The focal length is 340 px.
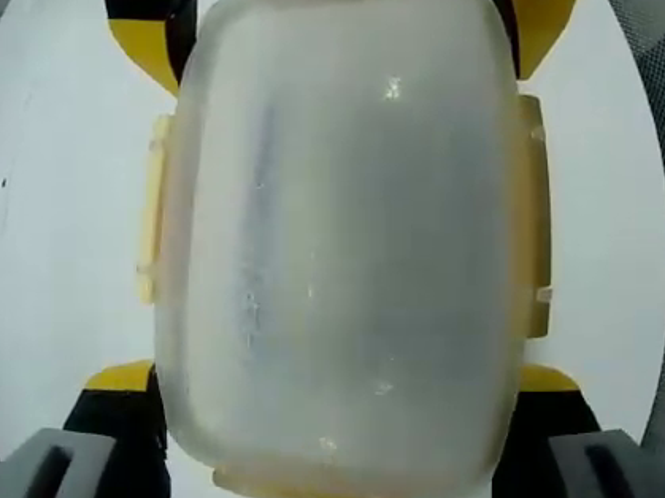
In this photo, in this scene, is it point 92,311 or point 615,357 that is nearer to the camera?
point 615,357

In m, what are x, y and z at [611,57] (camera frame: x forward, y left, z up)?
(0.122, -0.167, 0.108)

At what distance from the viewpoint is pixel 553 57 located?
0.132 metres

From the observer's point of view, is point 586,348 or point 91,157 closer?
point 586,348

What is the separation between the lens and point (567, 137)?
13.1 centimetres

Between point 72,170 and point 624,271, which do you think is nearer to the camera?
point 624,271

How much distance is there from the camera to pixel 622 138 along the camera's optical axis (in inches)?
4.81

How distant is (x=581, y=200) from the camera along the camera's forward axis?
5.08 inches

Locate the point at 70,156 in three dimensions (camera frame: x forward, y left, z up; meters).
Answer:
(0.211, 0.221, 0.069)

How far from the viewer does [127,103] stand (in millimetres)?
195

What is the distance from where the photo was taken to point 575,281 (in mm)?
129

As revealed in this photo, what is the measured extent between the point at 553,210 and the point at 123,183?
0.827 feet

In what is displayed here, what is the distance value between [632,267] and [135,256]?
282 mm

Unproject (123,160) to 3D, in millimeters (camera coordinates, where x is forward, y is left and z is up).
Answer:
(192, 144, 56)

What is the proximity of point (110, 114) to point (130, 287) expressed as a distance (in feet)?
0.432

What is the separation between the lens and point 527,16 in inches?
2.76

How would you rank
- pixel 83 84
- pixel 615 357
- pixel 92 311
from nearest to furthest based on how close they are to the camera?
1. pixel 615 357
2. pixel 92 311
3. pixel 83 84

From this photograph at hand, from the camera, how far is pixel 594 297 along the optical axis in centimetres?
12.6

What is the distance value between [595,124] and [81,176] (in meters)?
0.344

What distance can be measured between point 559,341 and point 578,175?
0.082 metres

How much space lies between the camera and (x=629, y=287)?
0.395 feet

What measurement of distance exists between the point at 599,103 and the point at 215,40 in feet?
0.634

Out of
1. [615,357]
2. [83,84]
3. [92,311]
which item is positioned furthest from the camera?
[83,84]
